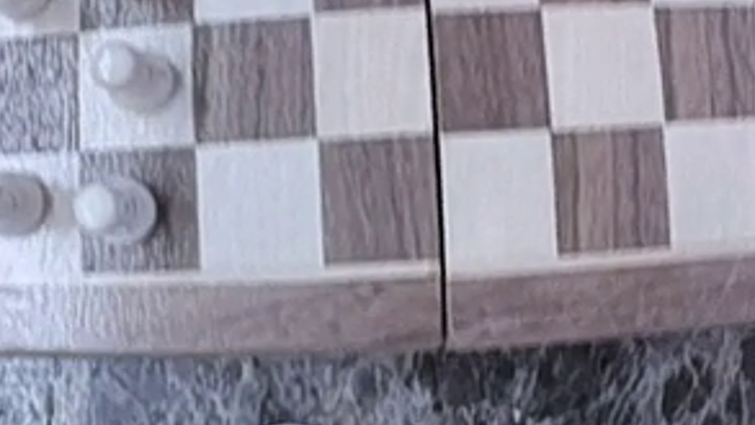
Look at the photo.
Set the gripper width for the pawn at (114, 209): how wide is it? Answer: 1.5 centimetres
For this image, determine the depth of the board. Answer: 21.2 centimetres
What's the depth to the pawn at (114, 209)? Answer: 19.1 centimetres
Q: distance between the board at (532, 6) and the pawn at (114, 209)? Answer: 11.2 centimetres
